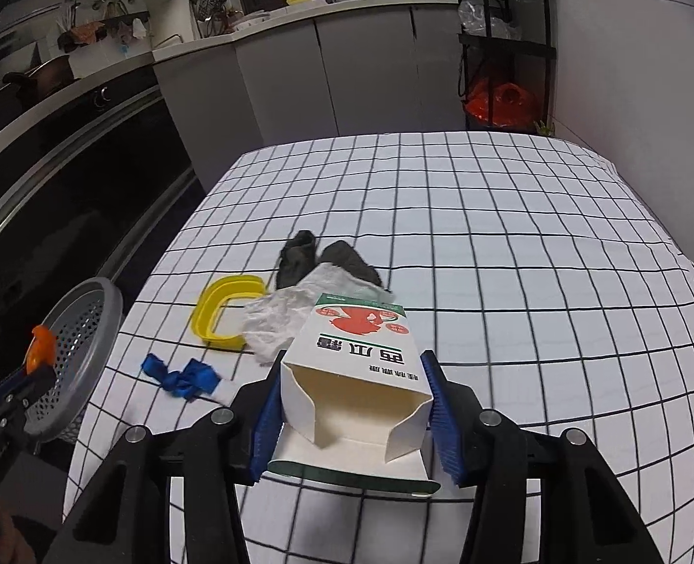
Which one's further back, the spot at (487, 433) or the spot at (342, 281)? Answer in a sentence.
Depth comparison of the spot at (487, 433) and the spot at (342, 281): the farther is the spot at (342, 281).
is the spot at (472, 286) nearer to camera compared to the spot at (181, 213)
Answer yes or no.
yes
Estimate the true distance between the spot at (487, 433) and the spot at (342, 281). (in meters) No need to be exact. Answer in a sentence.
Measured in 3D, the distance from the spot at (487, 433) to the spot at (342, 281) is 0.15 m.
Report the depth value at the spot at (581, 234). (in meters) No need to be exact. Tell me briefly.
The spot at (581, 234) is at a depth of 0.26 m.
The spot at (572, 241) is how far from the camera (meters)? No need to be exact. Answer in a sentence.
The photo places the spot at (572, 241) at a depth of 0.25 m.
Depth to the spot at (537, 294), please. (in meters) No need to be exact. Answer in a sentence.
Along the camera's viewing axis, the spot at (537, 294) is 0.22 m out.
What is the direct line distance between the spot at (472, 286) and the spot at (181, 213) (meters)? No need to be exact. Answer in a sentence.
As the crow flies, the spot at (472, 286) to the spot at (181, 213) is 0.84 m.
